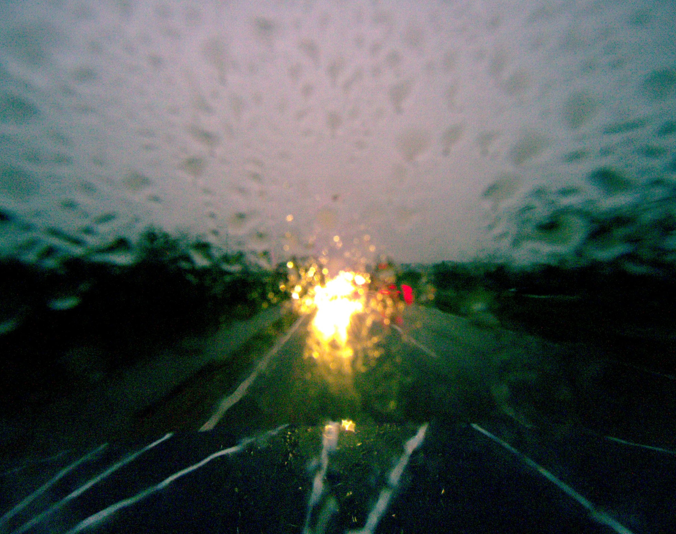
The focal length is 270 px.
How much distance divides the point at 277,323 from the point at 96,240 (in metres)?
59.8

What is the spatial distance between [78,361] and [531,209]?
818 inches

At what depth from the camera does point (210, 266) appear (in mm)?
53616

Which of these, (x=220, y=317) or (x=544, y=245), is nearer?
(x=220, y=317)

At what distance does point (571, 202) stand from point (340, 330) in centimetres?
1499

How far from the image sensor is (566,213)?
1479 centimetres

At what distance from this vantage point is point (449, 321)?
11363mm

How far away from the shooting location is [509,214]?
17018 millimetres

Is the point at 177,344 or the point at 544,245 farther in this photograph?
the point at 544,245

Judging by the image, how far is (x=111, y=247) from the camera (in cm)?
5300

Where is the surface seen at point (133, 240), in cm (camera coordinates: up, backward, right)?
(634, -6783, -5079)

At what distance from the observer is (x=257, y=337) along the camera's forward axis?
363 inches

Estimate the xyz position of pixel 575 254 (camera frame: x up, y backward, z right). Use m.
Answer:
(1.19, -28.17, 23.99)

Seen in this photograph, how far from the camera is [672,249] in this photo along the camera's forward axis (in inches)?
546

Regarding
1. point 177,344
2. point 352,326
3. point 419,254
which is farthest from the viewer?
point 352,326

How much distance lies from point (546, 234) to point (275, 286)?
2241 centimetres

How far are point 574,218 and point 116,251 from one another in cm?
6942

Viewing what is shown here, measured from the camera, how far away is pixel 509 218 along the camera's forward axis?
1693 centimetres

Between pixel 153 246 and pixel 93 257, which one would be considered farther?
pixel 153 246

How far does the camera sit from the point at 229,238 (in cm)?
5045

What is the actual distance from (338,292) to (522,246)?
48.0 ft

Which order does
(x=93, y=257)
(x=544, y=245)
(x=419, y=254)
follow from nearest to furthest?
(x=419, y=254)
(x=544, y=245)
(x=93, y=257)

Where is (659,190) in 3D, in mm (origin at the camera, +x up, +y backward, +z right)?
(3561, -13506, 15246)
